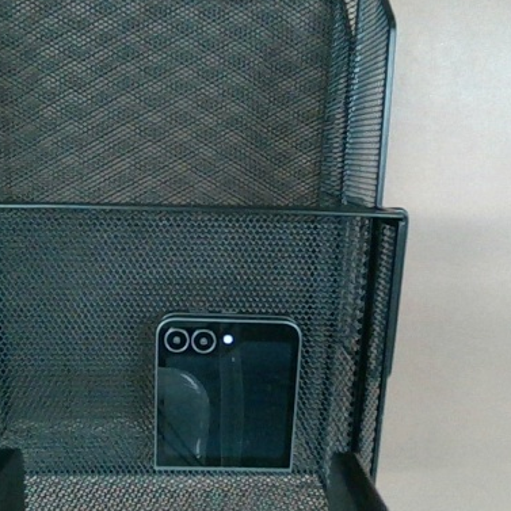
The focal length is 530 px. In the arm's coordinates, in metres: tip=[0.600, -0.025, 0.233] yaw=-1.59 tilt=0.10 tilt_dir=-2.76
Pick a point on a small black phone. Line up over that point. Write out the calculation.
Small black phone: pixel (227, 368)
Going straight down, the gripper lands at: (184, 354)
Gap right in the picture ~ 0.021 m
Gap up in the picture ~ -0.008 m
Picture right, in the arm's axes = (cos(yaw), sin(yaw)) = (cos(-1.59), sin(-1.59)) = (-0.019, -1.000)
Picture up, in the arm's axes = (-sin(yaw), cos(yaw)) = (1.000, -0.019)
Move = gap right * picture right + gap up * picture up = 0.021 * (-0.019, -1.000) + (-0.008) * (1.000, -0.019) = (-0.008, -0.021) m
Goal = tip + move = (0.600, -0.025) + (-0.008, -0.021) = (0.592, -0.046) m
Distance to move = sqrt((-0.008)**2 + (-0.021)**2) = 0.022 m
Lined up before moving (within 0.02 m)? 0.022 >= 0.02, so no
